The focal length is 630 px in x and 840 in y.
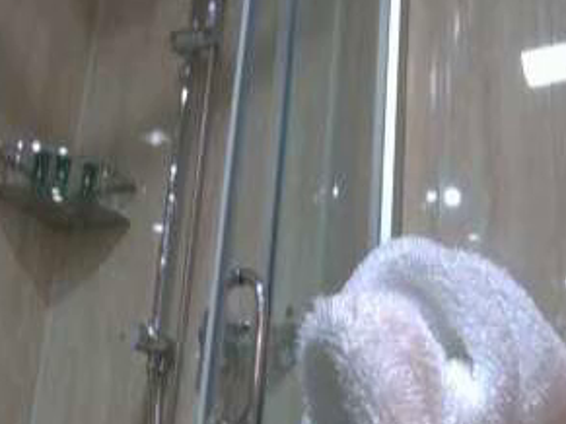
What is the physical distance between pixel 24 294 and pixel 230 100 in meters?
0.587

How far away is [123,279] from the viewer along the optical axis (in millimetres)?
1507

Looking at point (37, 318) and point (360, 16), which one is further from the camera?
point (37, 318)

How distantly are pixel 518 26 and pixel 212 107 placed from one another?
27.22 inches

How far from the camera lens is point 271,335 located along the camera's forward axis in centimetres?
82.5

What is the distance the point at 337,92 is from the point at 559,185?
41.6 centimetres

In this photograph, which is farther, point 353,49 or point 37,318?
point 37,318

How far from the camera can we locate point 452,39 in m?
1.263

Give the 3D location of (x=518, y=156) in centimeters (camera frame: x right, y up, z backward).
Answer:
(43.9, 7.8, -113.7)

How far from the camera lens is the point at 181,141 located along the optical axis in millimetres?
1510

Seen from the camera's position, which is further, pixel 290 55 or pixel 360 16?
pixel 360 16

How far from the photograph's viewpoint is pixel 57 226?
5.263 ft

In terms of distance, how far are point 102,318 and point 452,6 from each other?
36.85 inches

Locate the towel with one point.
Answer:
[428, 391]

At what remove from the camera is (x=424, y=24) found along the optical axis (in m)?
1.301

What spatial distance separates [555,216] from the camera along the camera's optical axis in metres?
1.078

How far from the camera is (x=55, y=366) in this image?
153.2cm

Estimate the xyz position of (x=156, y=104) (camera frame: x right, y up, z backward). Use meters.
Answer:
(-0.298, 0.196, -1.601)
